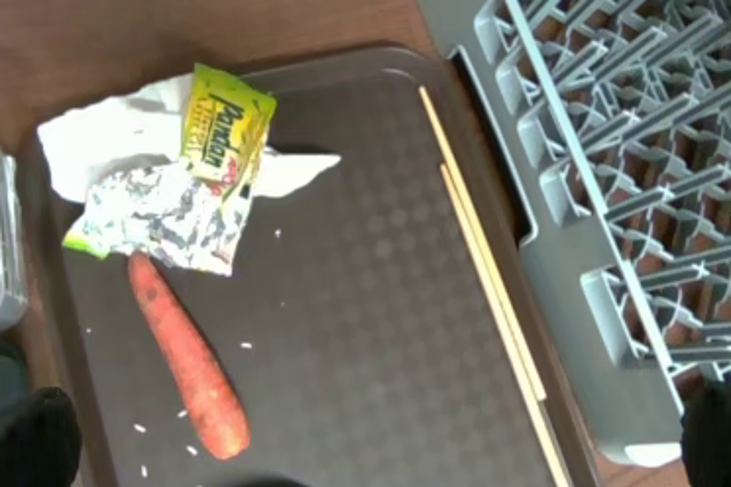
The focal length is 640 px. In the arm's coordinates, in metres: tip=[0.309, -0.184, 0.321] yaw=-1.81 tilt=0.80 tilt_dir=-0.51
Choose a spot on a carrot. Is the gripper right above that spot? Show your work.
Carrot: pixel (213, 405)
Going straight down, the gripper lands at: (241, 401)
Error right in the picture ≈ -0.016 m
Error up in the picture ≈ -0.002 m
Picture right, in the arm's axes = (cos(yaw), sin(yaw)) = (cos(-1.81), sin(-1.81)) = (-0.237, -0.972)
Picture up, in the arm's axes = (-sin(yaw), cos(yaw)) = (0.972, -0.237)
Move = error right × picture right + error up × picture up = -0.016 × (-0.237, -0.972) + (-0.002) × (0.972, -0.237) = (0.002, 0.016) m
Target = tip + move = (0.309, -0.184) + (0.002, 0.016) = (0.311, -0.168) m
Distance to move = √(0.002² + 0.016²) = 0.016 m
Lined up (within 0.02 m)? 0.016 < 0.02, so yes
